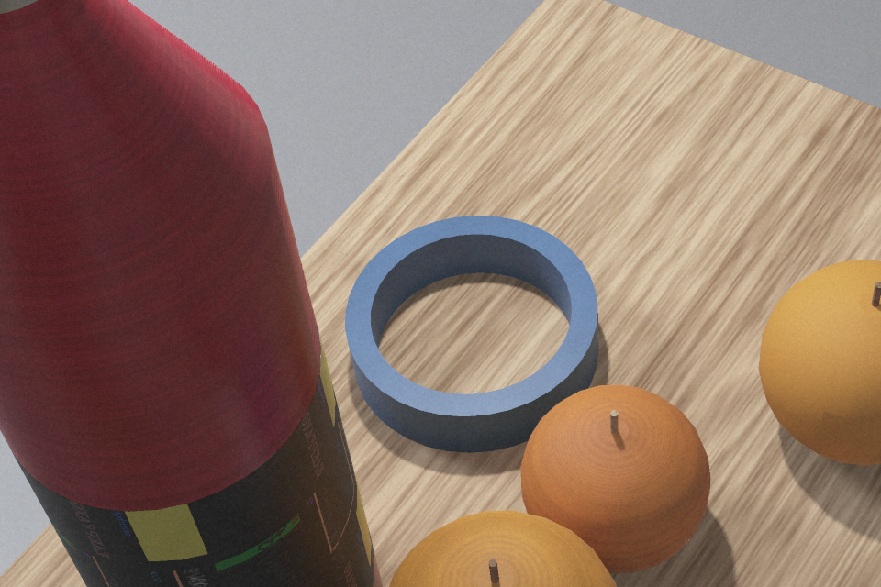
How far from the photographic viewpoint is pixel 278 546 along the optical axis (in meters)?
0.438

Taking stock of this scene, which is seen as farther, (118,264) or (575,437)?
(575,437)

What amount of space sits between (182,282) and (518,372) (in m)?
0.279

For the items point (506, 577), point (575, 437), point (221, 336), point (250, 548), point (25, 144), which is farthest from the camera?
point (575, 437)

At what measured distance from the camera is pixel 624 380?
0.604m

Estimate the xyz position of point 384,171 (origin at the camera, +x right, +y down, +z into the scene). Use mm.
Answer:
(-24, -52, 683)

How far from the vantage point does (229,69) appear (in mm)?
1847

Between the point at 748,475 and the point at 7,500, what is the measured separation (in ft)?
3.523

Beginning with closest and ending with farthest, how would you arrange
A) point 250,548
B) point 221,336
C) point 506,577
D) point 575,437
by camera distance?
point 221,336
point 250,548
point 506,577
point 575,437

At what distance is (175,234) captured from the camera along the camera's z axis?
34.4cm

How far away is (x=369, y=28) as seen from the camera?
1867 mm

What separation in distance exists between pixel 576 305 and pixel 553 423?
0.078m

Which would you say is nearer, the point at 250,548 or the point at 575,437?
the point at 250,548

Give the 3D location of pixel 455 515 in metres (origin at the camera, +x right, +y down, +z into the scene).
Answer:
(0.005, 0.080, 0.575)

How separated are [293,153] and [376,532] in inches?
47.70

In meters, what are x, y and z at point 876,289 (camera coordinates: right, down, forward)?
(0.144, -0.001, 0.526)

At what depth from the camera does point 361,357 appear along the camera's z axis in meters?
0.592

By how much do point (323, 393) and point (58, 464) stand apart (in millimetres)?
75

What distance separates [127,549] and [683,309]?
27.5cm

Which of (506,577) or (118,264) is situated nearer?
(118,264)

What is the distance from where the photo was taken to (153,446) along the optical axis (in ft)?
1.256

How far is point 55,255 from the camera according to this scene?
0.337 m

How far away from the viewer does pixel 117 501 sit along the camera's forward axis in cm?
40.1
